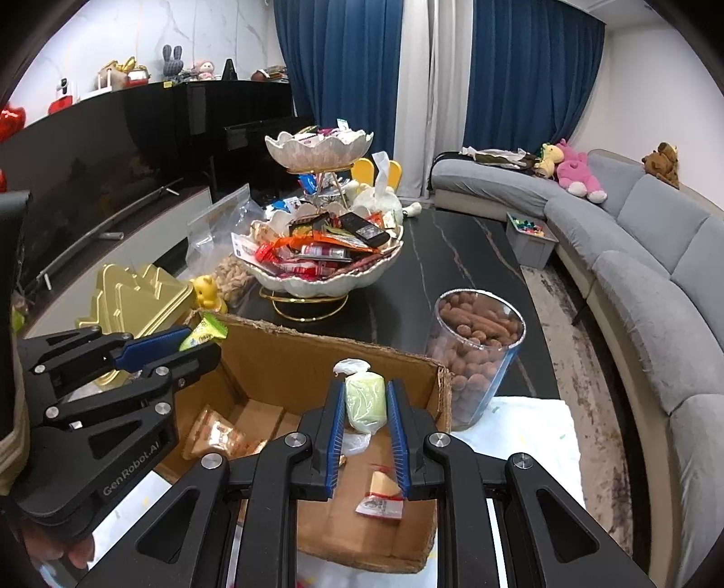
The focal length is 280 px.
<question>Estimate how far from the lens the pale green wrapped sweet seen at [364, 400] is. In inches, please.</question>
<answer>4 in</answer>
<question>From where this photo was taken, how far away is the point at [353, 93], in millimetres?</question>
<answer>1811 mm</answer>
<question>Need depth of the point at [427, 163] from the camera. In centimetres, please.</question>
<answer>209 cm</answer>
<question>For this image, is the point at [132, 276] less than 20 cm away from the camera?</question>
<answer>no</answer>
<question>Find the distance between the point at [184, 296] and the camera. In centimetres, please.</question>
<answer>33 cm</answer>
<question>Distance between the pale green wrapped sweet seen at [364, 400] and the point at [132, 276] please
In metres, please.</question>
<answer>0.35 m</answer>
